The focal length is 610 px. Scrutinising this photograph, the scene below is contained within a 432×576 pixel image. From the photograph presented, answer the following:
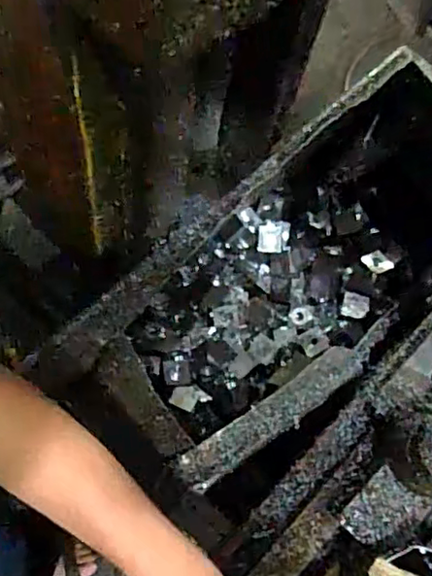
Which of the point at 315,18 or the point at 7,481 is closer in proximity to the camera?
the point at 7,481

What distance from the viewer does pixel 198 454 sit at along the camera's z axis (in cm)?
51.3

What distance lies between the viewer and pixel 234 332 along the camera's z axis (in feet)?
2.220

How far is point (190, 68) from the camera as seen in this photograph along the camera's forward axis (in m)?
0.524

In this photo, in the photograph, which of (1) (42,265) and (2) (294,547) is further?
(1) (42,265)

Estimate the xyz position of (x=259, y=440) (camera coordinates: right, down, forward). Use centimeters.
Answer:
(3.8, 13.3, 52.3)

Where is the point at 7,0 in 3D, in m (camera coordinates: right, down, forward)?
(-0.154, -0.211, 0.460)

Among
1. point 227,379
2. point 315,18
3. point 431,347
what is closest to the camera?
point 315,18

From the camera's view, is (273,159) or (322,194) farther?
(322,194)

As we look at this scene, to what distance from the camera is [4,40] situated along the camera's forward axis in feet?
1.643

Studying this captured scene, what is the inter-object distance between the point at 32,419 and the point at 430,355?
36.8cm

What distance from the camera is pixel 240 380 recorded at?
0.664 metres

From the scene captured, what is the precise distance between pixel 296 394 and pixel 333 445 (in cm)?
6.4

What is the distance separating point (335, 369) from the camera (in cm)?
55.2

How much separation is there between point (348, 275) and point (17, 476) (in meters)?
0.475

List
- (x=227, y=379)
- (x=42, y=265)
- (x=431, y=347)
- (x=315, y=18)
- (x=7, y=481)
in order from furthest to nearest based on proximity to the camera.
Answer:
(x=42, y=265) > (x=227, y=379) > (x=431, y=347) > (x=315, y=18) > (x=7, y=481)

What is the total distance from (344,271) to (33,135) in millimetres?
380

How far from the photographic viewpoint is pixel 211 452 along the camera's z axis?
51.3 centimetres

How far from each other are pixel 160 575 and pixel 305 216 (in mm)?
457

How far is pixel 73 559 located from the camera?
4.130 ft

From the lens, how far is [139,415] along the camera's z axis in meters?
0.519

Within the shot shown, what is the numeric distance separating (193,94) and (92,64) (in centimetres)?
9.0

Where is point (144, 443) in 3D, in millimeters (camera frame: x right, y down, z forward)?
(-62, 135, 516)
